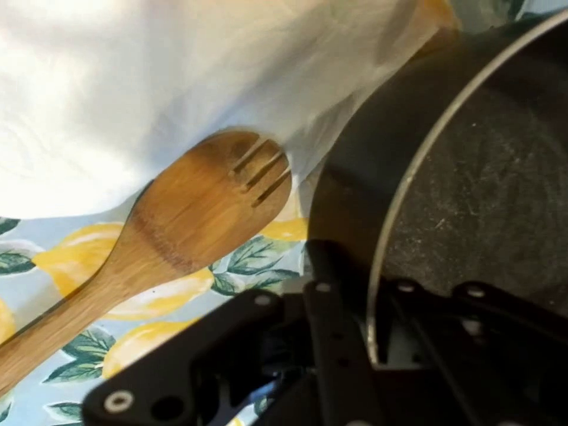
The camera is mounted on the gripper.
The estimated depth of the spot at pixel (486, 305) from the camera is 12.0 centimeters.
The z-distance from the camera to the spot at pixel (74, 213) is 16.4 centimeters.
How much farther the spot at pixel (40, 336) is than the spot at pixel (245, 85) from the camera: 5.6 centimeters.
